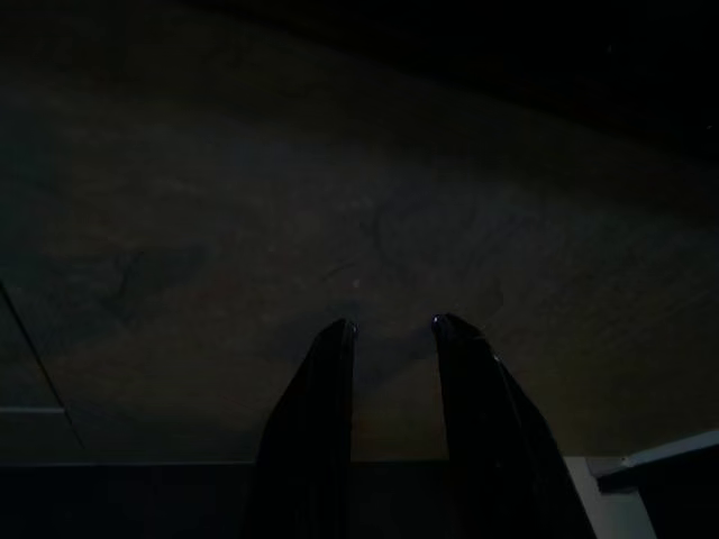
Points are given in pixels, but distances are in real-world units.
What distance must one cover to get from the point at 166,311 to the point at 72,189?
3.50 inches

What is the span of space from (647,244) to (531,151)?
4.52 inches

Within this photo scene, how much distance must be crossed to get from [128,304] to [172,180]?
94 mm

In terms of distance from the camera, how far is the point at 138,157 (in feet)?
0.589

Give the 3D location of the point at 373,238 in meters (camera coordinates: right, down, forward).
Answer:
(0.005, -0.015, 0.229)

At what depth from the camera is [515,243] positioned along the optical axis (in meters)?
0.245

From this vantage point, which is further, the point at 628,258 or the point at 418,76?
the point at 628,258

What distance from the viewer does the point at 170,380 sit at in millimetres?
314

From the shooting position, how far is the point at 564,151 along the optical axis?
0.662 feet

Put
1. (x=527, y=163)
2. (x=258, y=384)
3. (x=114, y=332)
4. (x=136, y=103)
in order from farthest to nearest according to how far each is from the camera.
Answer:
1. (x=258, y=384)
2. (x=114, y=332)
3. (x=527, y=163)
4. (x=136, y=103)

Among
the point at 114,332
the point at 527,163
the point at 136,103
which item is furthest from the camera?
the point at 114,332

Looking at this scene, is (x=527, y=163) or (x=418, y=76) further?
(x=527, y=163)

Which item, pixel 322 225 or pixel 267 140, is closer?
pixel 267 140

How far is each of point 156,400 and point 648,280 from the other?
348mm

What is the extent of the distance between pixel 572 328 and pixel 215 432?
0.303 m

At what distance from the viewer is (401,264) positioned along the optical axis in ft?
0.809

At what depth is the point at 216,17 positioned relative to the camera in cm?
14.6

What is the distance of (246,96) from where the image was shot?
166 mm

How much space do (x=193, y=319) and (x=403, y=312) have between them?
0.406 feet

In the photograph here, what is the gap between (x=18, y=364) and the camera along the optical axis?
282mm

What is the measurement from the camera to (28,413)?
1.097 feet

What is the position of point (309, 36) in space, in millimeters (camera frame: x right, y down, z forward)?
(-18, -78, 153)

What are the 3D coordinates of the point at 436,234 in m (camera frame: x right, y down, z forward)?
(0.037, -0.018, 0.232)
